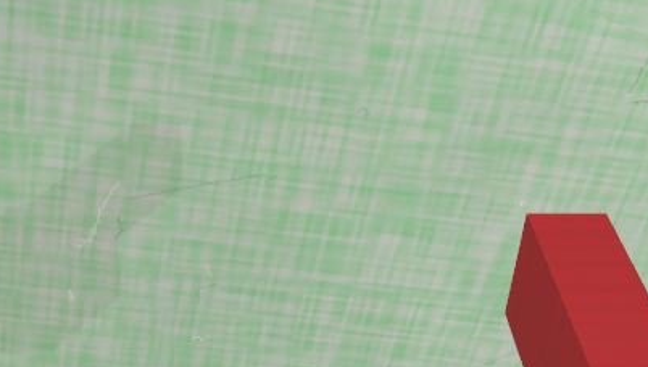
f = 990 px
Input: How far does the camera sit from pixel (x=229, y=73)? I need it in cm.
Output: Along the camera's viewing axis, pixel (x=229, y=73) is 19.6 cm out.
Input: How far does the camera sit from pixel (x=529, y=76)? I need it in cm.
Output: Along the camera's viewing axis, pixel (x=529, y=76) is 20.3 cm out.
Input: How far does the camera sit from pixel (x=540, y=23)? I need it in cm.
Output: Along the camera's viewing axis, pixel (x=540, y=23) is 19.7 cm out.
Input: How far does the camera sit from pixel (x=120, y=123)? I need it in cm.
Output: Along the camera's viewing axis, pixel (x=120, y=123) is 20.0 cm out.
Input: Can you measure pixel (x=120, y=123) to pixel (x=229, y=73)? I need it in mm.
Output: Going straight from pixel (x=120, y=123) to pixel (x=229, y=73) covers 25 mm.
